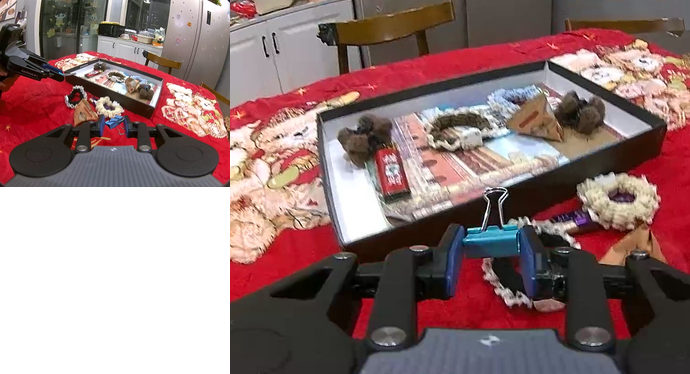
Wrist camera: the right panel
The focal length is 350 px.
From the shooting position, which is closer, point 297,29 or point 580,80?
point 580,80

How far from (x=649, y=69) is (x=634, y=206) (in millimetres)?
396

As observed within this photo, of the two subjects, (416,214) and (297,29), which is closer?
(416,214)

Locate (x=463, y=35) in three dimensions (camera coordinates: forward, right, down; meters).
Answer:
(1.449, 0.008, -0.676)

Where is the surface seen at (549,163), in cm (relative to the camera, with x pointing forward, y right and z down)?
(32.5, 8.6, -2.3)

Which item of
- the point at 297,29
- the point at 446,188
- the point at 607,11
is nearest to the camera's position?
the point at 446,188

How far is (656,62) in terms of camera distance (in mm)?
538

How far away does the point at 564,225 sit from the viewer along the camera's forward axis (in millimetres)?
257

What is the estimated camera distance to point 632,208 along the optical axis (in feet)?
0.810

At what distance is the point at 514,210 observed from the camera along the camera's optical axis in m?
0.263

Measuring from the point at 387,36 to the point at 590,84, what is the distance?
879mm

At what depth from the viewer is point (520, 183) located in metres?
0.250

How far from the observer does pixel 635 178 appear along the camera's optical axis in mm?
278

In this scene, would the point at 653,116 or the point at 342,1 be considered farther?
the point at 342,1

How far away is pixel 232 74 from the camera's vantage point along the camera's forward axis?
1.417 m

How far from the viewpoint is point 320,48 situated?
1.539m

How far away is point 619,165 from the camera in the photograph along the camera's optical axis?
0.296m

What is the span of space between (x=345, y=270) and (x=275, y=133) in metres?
0.414

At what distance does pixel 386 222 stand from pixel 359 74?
0.382 metres

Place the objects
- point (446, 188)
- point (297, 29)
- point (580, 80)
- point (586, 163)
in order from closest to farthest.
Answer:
point (586, 163) < point (446, 188) < point (580, 80) < point (297, 29)

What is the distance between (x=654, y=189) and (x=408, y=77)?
41.1 centimetres

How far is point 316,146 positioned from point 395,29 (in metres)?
0.833

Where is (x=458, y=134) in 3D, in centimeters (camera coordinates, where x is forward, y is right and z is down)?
(37.6, -0.1, -5.8)
